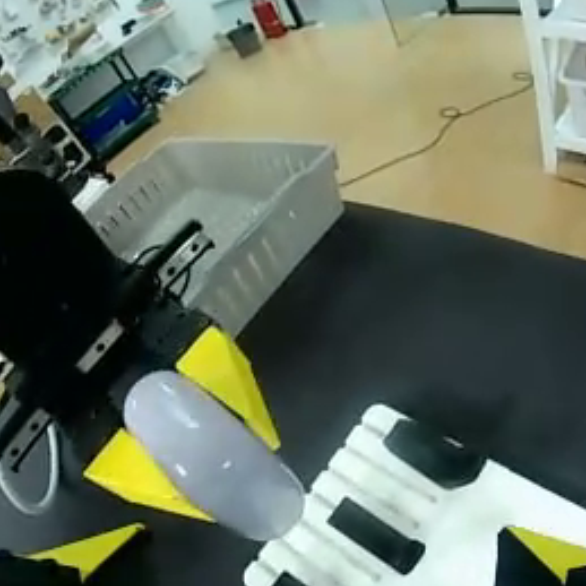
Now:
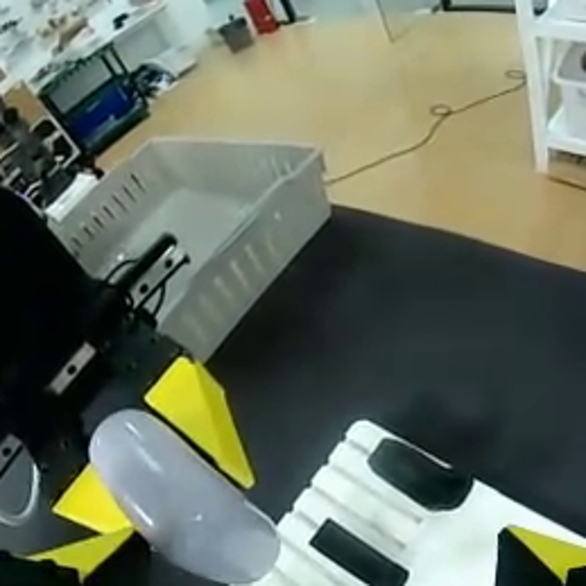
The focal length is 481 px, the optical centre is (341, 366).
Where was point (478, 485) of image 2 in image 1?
[491, 463]
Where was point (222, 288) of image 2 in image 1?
[239, 280]
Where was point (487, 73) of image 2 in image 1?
[494, 75]
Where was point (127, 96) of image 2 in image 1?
[137, 101]
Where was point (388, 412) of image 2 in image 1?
[402, 397]
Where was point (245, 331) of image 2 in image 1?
[262, 321]
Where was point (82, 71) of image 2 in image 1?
[91, 77]
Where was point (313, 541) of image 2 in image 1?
[330, 520]
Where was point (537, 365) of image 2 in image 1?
[546, 350]
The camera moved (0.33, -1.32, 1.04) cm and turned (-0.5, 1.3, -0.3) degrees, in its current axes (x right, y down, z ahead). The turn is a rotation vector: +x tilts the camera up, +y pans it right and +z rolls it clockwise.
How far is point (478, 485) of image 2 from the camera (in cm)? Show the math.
In image 1: (491, 463)
Lens distortion: too large to triangulate
Estimated depth ≈ 27.7 cm
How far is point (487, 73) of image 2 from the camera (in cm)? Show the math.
In image 1: (494, 75)
Lens distortion: too large to triangulate
Estimated depth ≈ 200.7 cm
